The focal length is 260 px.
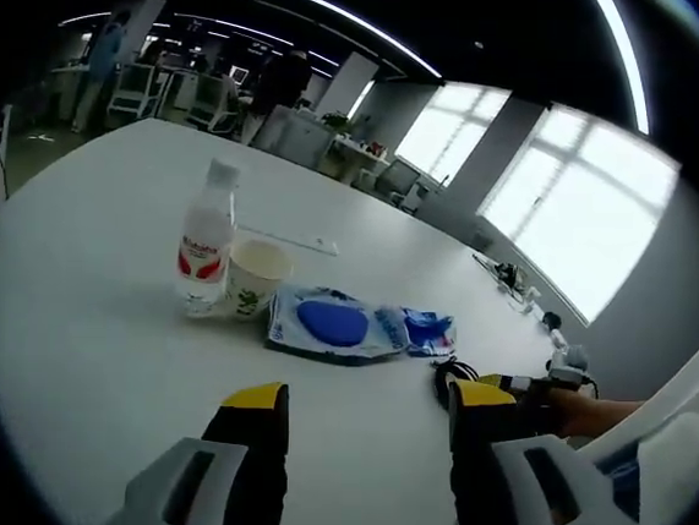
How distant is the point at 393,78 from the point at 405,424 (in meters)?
6.701

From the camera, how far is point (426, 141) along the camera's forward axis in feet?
12.299

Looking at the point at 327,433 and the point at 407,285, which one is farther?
the point at 407,285

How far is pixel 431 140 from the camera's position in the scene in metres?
3.641

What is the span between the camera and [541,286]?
1832mm

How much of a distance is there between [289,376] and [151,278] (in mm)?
211

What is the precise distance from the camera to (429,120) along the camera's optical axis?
12.454 feet

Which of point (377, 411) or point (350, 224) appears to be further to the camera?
point (350, 224)

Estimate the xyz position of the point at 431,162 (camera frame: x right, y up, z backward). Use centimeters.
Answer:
(120.6, 152.2, -354.2)

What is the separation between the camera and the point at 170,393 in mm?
172

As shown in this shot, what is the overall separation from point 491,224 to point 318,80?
16.983 ft

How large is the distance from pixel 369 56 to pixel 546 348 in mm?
6222

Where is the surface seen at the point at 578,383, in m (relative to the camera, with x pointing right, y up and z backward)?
(0.348, -0.185, -0.244)

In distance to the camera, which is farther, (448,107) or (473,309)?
(448,107)

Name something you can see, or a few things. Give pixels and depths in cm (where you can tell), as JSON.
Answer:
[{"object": "paper cup", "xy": [255, 278], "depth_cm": 24.7}, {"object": "clear bottle", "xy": [205, 239]}, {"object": "wipes pack", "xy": [331, 324], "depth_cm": 34.7}, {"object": "blue tissue pack", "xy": [425, 331], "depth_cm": 43.6}, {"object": "black cable coil", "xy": [449, 373]}, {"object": "thin white stick", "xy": [290, 241], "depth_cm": 49.3}]

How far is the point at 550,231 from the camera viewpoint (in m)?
1.880

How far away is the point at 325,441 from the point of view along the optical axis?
0.214 metres

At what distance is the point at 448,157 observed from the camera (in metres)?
3.266
